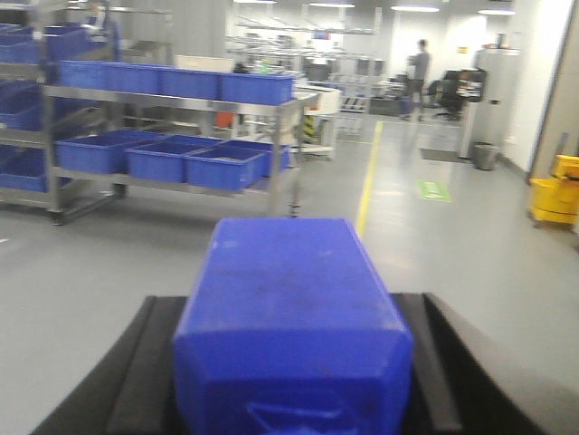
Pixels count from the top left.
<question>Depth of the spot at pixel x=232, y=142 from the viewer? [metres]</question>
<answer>3.000 metres</answer>
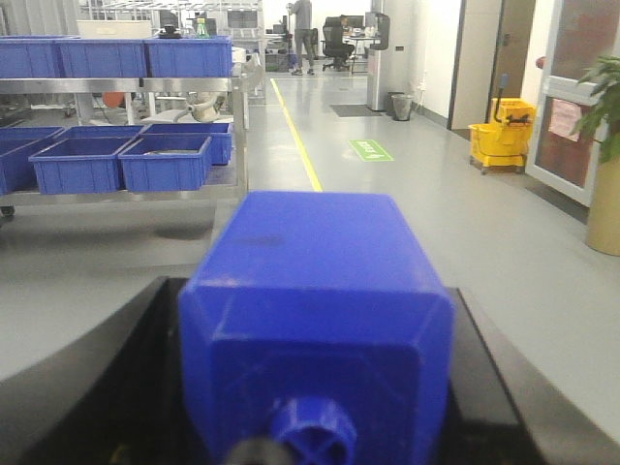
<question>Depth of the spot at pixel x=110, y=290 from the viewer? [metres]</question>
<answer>1.996 metres</answer>
